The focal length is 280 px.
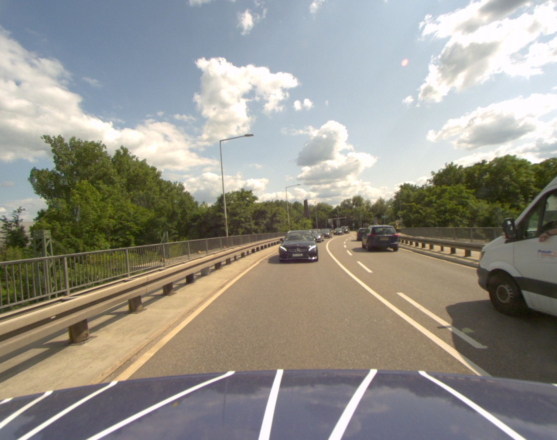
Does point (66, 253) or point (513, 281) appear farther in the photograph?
point (66, 253)

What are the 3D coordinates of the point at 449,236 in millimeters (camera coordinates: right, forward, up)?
(12256, 19685, -1182)

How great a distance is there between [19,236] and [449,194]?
3715 inches

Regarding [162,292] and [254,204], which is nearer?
[162,292]

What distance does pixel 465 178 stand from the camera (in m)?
77.5

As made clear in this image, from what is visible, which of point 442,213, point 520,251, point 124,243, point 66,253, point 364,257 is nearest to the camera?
point 520,251

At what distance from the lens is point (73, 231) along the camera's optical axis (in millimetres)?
41230

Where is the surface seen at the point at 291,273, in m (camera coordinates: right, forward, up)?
(0.49, 10.08, -1.97)

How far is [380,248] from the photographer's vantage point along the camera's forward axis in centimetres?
1590

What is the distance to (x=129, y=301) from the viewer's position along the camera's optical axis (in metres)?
4.48

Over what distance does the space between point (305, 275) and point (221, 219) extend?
123ft

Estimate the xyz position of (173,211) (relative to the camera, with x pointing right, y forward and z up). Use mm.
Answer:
(-20511, 54272, 1663)

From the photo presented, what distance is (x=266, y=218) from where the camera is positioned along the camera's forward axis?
45.6m

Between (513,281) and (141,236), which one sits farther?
(141,236)

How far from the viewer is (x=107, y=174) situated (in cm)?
6372

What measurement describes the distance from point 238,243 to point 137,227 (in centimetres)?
3406

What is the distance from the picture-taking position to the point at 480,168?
7209 cm

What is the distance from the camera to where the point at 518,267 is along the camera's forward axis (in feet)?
13.9

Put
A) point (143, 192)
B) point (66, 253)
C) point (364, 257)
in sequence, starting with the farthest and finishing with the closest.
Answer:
point (143, 192)
point (66, 253)
point (364, 257)

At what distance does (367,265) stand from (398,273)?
2078 millimetres

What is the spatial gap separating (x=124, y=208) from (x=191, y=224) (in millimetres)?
11785

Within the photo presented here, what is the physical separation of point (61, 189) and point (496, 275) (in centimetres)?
7924

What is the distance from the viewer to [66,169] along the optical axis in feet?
206
